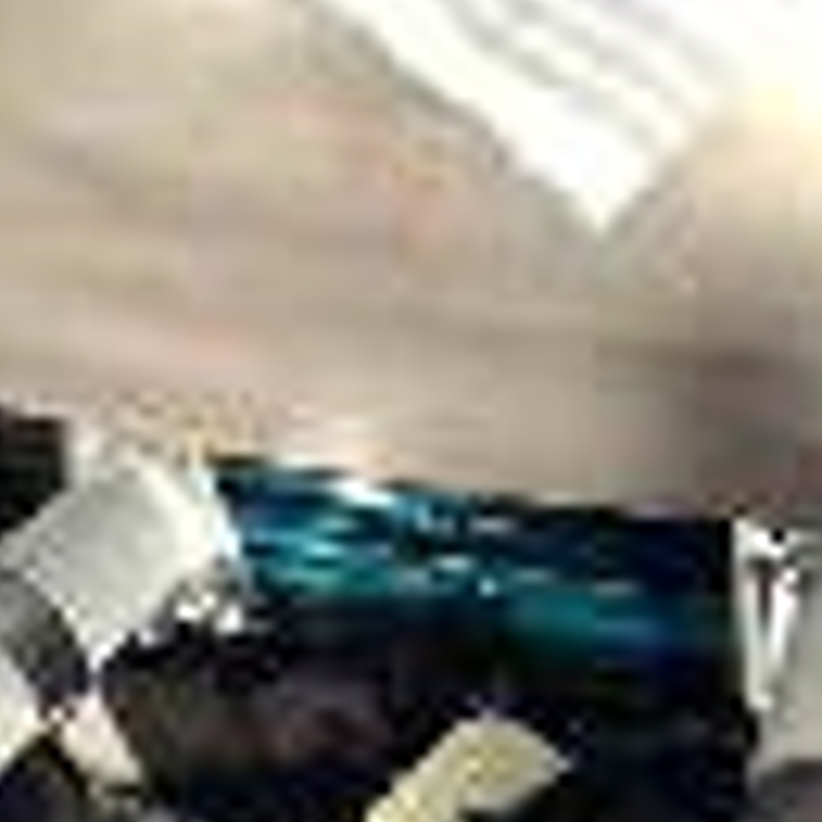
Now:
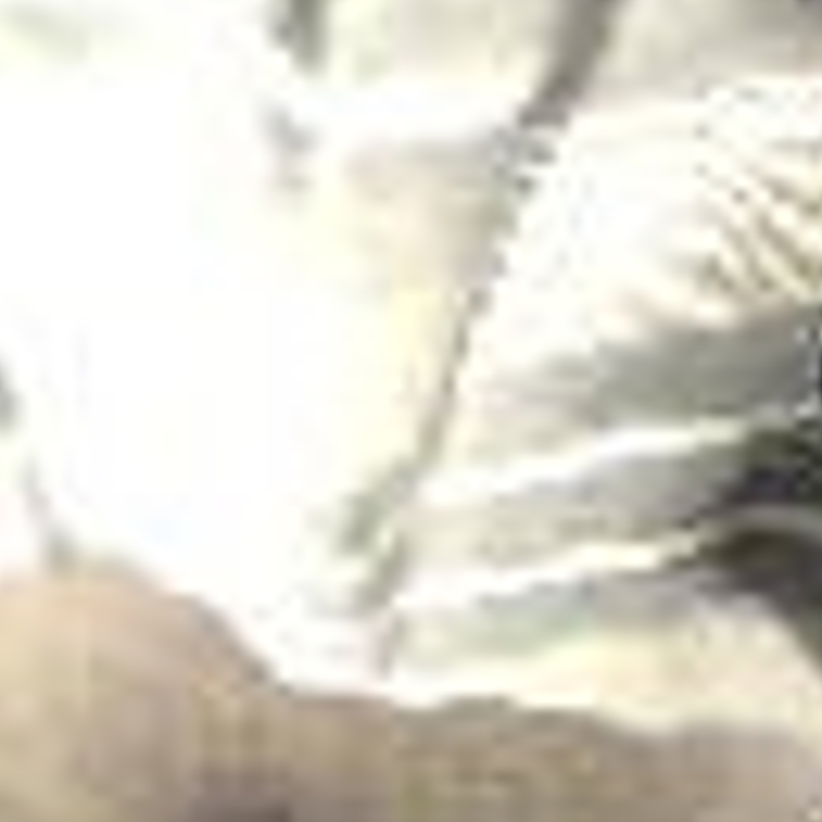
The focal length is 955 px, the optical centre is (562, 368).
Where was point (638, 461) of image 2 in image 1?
out of view
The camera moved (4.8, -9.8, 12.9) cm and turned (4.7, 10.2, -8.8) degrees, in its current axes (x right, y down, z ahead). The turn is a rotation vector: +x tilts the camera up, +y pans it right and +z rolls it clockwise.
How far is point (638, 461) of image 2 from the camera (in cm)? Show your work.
Same point in image 1: out of view, so can't triangulate
Depth by eye ≈ 10.8 cm
